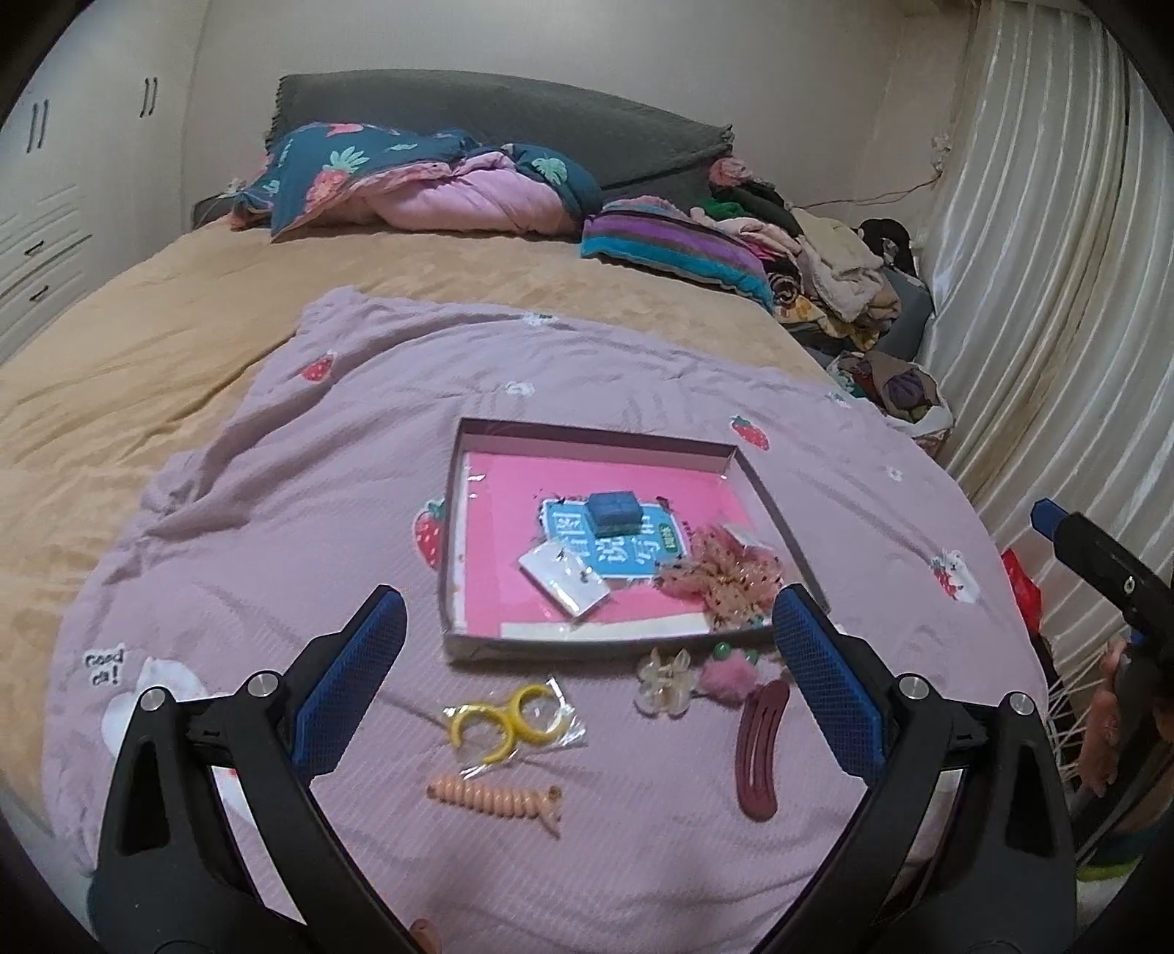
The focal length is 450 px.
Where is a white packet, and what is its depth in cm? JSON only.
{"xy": [566, 580], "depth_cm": 32.9}
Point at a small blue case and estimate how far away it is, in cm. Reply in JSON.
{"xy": [615, 511], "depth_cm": 37.8}
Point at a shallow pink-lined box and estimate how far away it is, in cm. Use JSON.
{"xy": [595, 434], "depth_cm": 45.3}
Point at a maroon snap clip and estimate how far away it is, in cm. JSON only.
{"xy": [760, 749], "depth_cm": 25.6}
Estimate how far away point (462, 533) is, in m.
0.354
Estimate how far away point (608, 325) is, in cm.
76.3
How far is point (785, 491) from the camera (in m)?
0.505
